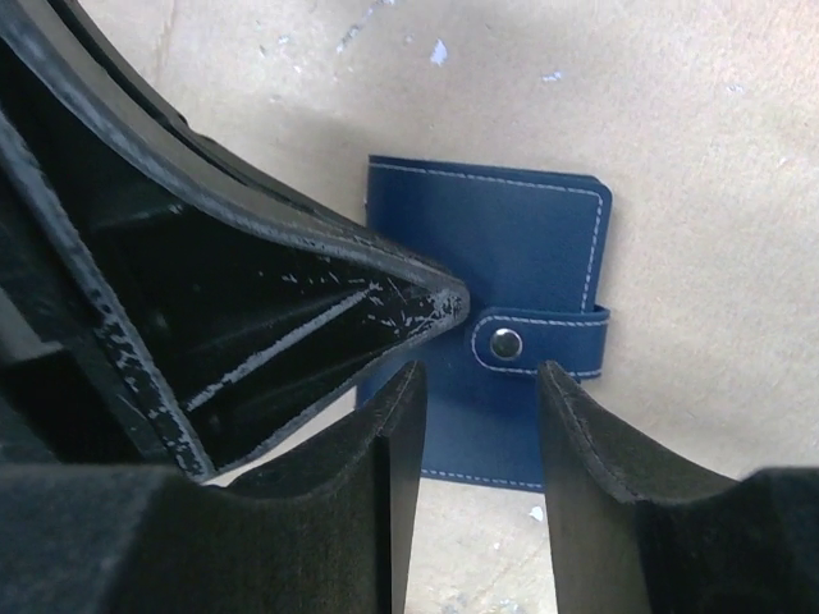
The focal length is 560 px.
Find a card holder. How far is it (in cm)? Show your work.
Location: (508, 224)
Endpoints: (467, 481), (495, 168)
Apparent size = sqrt((495 - 467)**2 + (481 - 168)**2) = 314 px
Real size ~ 10.4 cm
Depth = focal length * real size / apparent size = 560 * 10.4 / 314 = 18.5 cm
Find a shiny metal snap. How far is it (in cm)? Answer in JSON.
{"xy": [504, 339], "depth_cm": 17.1}
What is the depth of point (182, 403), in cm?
11.0
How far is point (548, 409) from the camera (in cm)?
12.3
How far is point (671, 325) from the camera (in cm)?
18.5
